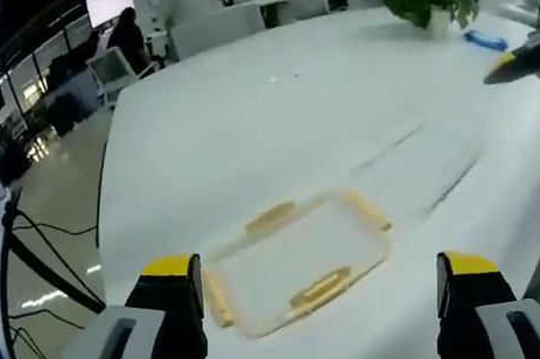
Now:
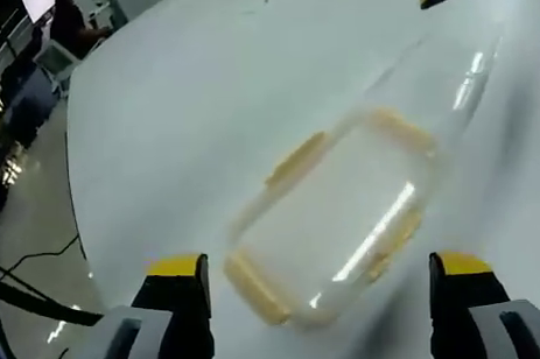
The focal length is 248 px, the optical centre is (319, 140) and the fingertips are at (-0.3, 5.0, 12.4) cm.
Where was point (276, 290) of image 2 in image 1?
[229, 302]
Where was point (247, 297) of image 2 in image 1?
[210, 302]
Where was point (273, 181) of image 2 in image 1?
[251, 228]
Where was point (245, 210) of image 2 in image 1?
[227, 243]
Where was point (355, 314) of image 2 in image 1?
[283, 335]
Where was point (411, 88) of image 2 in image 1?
[388, 175]
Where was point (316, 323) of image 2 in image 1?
[256, 334]
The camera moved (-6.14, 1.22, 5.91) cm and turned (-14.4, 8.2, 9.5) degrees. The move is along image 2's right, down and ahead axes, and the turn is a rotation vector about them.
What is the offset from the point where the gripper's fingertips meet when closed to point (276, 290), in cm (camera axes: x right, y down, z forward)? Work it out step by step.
In image 1: (229, 302)
Lens distortion: too large to triangulate
Estimated depth ≈ 15.9 cm
Right of the camera ≈ -3.2 cm
Down from the camera ≈ 11.3 cm
From the fingertips = (right, down, depth) − fingertips = (-3.2, 11.3, 15.9) − (-0.3, 5.0, 12.4) = (-2.9, 6.3, 3.5) cm
Is that point where the fingertips would close? no
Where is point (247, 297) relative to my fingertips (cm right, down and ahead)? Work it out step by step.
In image 1: (210, 302)
Lens distortion: too large to triangulate
Estimated depth ≈ 15.7 cm
Right of the camera ≈ -5.5 cm
Down from the camera ≈ 12.1 cm
From the fingertips = (right, down, depth) − fingertips = (-5.5, 12.1, 15.7) − (-0.3, 5.0, 12.4) = (-5.2, 7.1, 3.3) cm
Is that point where the fingertips would close? no
